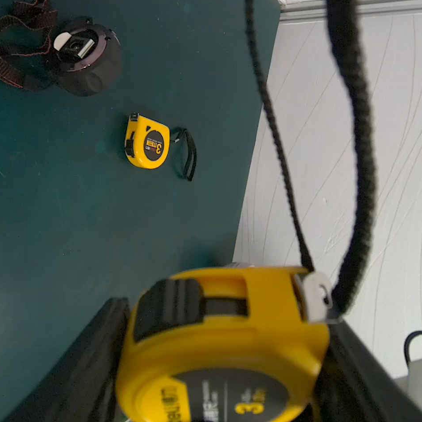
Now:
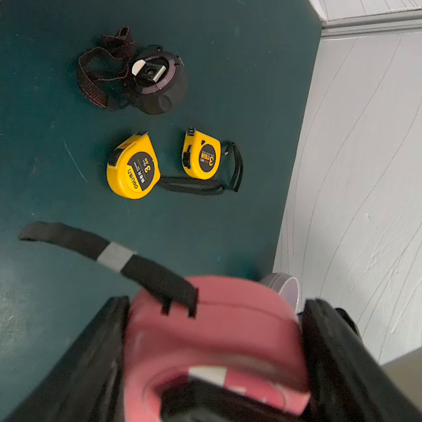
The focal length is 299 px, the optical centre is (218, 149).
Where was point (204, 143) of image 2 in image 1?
[150, 130]
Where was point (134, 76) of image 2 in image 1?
[57, 51]
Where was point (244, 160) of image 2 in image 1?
[198, 148]
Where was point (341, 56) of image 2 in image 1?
[300, 40]
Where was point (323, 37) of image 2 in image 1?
[282, 21]
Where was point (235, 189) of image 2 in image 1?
[188, 178]
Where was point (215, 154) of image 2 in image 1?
[164, 141]
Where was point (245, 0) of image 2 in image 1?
out of view
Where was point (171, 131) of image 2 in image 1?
[112, 116]
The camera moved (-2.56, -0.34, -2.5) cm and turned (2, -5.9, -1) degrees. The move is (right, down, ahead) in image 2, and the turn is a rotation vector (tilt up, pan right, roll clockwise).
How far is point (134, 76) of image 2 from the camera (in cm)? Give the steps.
Same point in image 1: (57, 51)
Lens distortion: small, but non-square pixels can throw off triangulation
Depth ≈ 28.7 cm
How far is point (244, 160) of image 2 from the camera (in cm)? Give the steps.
Same point in image 1: (198, 148)
Lens distortion: small
Corrected for the turn = (198, 148) rotated by (-2, 5.9, 1) degrees = (229, 158)
Disparity in x = 229 - 244 = -15 px
Pixels from centre = 229 - 218 = 11 px
Depth = (focal length · move right - pixels from centre · move ahead) / disparity = (299 · (-2.56) - 11 · (-2.5)) / (-15) = (-765.44 - (-27.5)) / (-15) = -737.94 / (-15) = 49.2 cm
